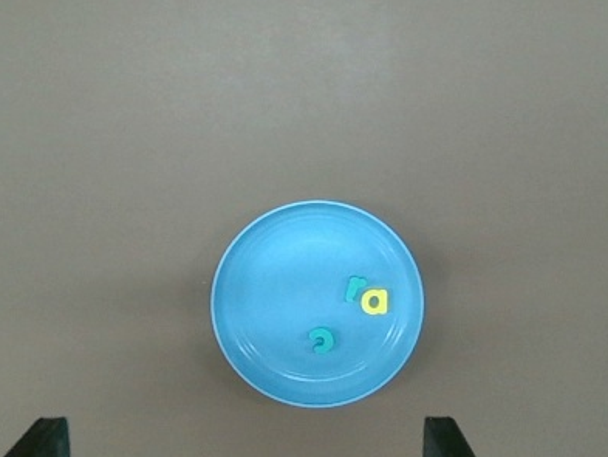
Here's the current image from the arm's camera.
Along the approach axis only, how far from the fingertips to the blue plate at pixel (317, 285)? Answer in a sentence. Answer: Moving straight along its axis, the tool tip reaches the level of the blue plate after 16.2 in.
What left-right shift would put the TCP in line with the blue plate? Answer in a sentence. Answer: Taken left-right from the claw, the blue plate is located 1.6 in to the right.
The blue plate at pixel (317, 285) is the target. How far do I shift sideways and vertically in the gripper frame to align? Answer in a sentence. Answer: In gripper coordinates, pointing the fingers straight at the blue plate at pixel (317, 285) calls for a shift of 1.6 in to the right and 2.1 in down.
